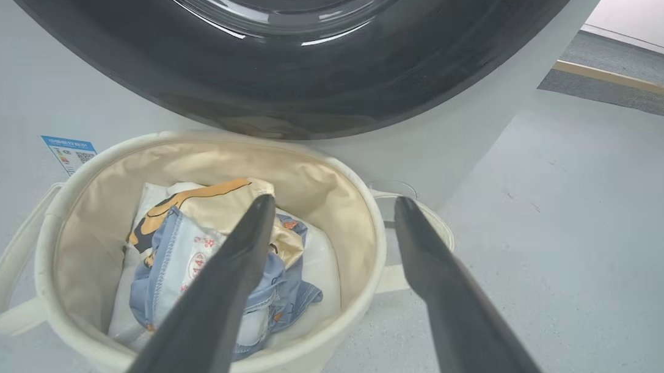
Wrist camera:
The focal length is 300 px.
**Measure the surface at (217, 39) to the surface at (488, 165), straight line. Reply in plain English.**
From the surface at (217, 39) to the surface at (488, 165) it is 0.667 m.

**Depth order question: does the surface at (580, 261) come after the surface at (488, 165) going away from the camera?**
No.

**How far off is the surface at (58, 349) from the surface at (617, 339)? Reply in plain English.**
The distance of the surface at (617, 339) from the surface at (58, 349) is about 0.857 m.

